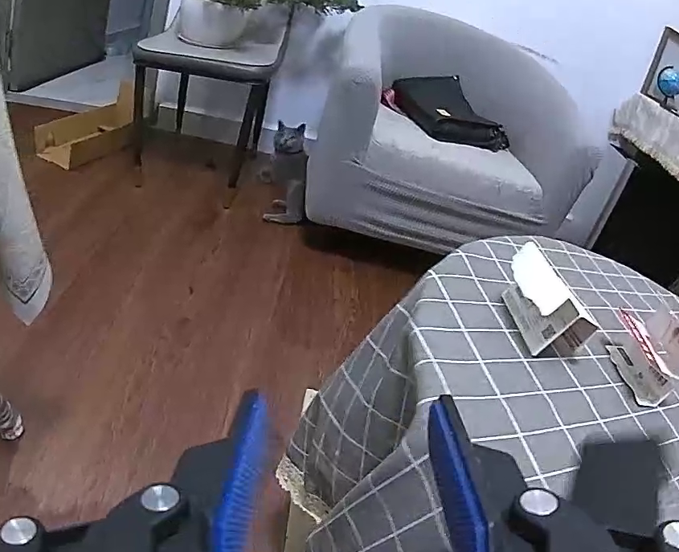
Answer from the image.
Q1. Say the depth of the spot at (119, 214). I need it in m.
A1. I'd say 1.257 meters.

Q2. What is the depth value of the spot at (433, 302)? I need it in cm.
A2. Roughly 37.2 centimeters from the viewpoint.

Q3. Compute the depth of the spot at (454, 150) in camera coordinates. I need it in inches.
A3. It's 48.6 inches away.

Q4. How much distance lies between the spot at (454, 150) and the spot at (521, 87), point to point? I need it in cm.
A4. It's about 37.1 centimeters.

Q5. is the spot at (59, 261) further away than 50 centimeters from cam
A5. Yep.

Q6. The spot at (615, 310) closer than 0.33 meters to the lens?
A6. Nope.

